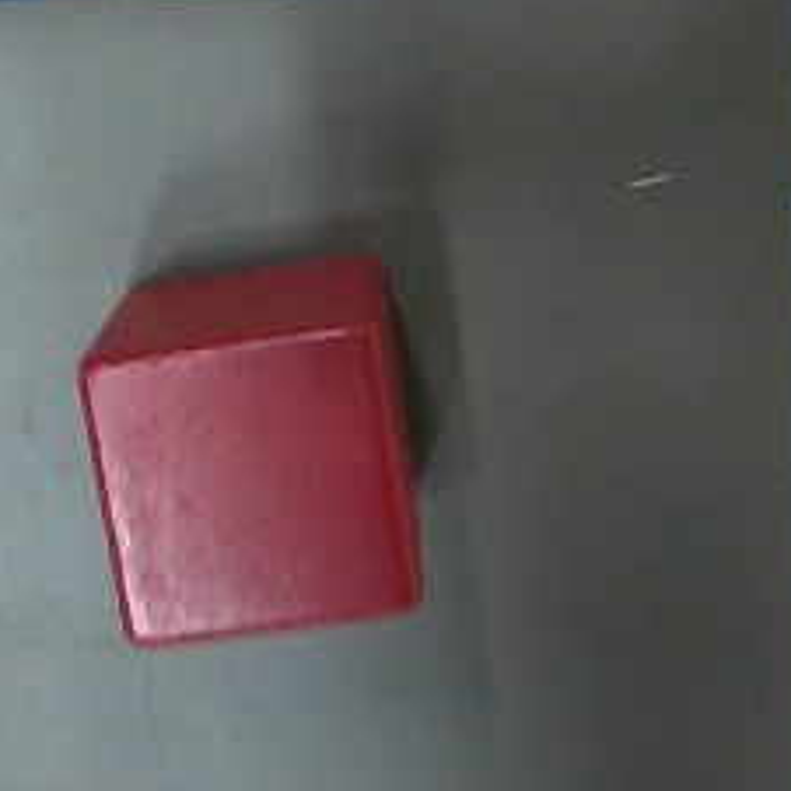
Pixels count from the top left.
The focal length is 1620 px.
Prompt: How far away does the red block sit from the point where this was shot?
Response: roughly 25.4 cm

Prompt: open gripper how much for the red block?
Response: roughly 4.9 cm

